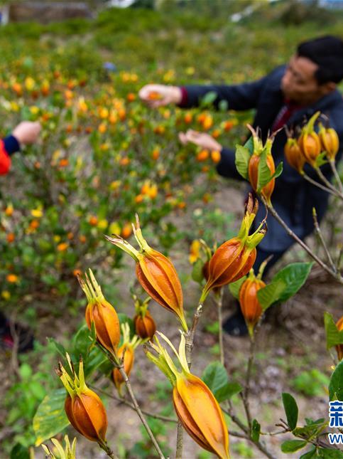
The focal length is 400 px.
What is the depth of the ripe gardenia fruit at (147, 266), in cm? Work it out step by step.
Endpoints: (117, 236), (187, 332)
Actual size ≈ 16.0 cm
Size in the image = √((187 − 117)² + (332 − 236)²) = 119 px
Distance from the camera = focal length × actual size ÷ size in the image = 400 × 16.0 ÷ 119 = 53.8 cm
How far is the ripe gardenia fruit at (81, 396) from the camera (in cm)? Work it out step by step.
Endpoints: (65, 358), (105, 441)
Actual size ≈ 12.8 cm
Size in the image = √((105 − 65)² + (441 − 358)²) = 92 px
Distance from the camera = focal length × actual size ÷ size in the image = 400 × 12.8 ÷ 92 = 55.7 cm
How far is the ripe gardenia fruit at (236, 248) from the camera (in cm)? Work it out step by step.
Endpoints: (257, 210), (200, 302)
Actual size ≈ 14.6 cm
Size in the image = √((257 − 200)² + (302 − 210)²) = 108 px
Distance from the camera = focal length × actual size ÷ size in the image = 400 × 14.6 ÷ 108 = 54.1 cm
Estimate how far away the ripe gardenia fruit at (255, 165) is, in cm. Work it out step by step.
Endpoints: (250, 128), (268, 200)
Actual size ≈ 12.5 cm
Size in the image = √((268 − 250)² + (200 − 128)²) = 74 px
Distance from the camera = focal length × actual size ÷ size in the image = 400 × 12.5 ÷ 74 = 67.6 cm
